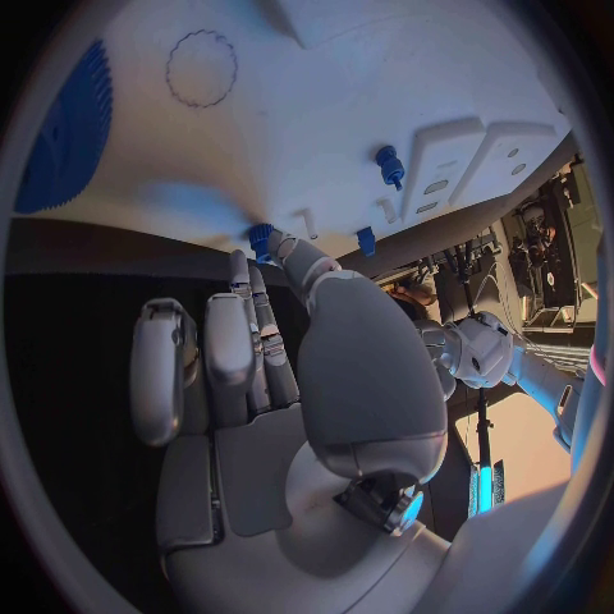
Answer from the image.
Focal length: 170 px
> What's the depth of the point at (193, 221) in this frame in m? Return JSON.
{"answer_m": 0.094}
> How much distance separates the camera from the point at (397, 161) in m? Return JSON.
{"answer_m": 0.079}
> Which is further into the scene, the point at (352, 223) or the point at (156, 241)? Return JSON.
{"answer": "point at (352, 223)"}
